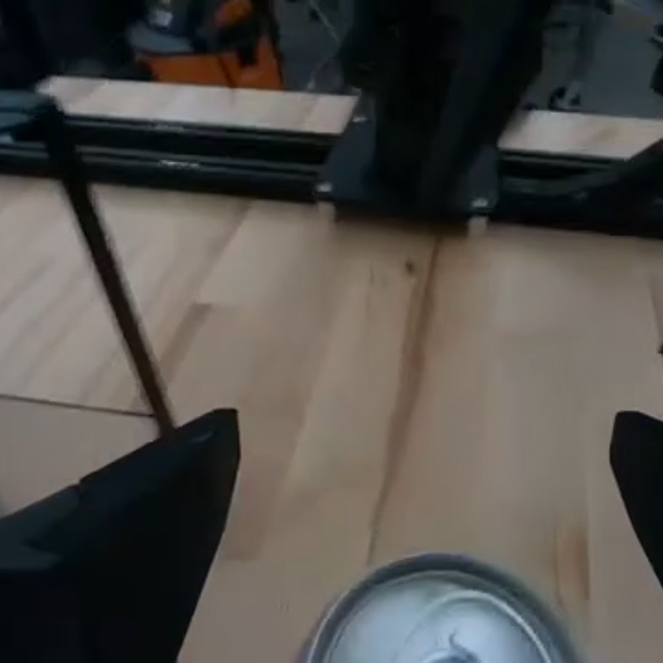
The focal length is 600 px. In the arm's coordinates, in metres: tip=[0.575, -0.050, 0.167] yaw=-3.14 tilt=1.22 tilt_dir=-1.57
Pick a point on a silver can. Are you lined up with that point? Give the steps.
Silver can: at (437, 610)
Where the gripper would land, going straight down: (424, 541)
Offset right in the picture ≈ 0.001 m
Offset up in the picture ≈ -0.016 m
Picture right, in the arm's axes = (cos(yaw), sin(yaw)) = (cos(-3.14), sin(-3.14)) = (-1.000, -0.002)
Picture up, in the arm's axes = (-sin(yaw), cos(yaw)) = (0.002, -1.000)
Move = offset right × picture right + offset up × picture up = 0.001 × (-1.000, -0.002) + (-0.016) × (0.002, -1.000) = (-0.001, 0.016) m
Goal = tip + move = (0.575, -0.050) + (-0.001, 0.016) = (0.574, -0.034) m
Distance to move = √((-0.001)² + 0.016²) = 0.016 m
Lined up (within 0.02 m)? 0.016 < 0.02, so yes
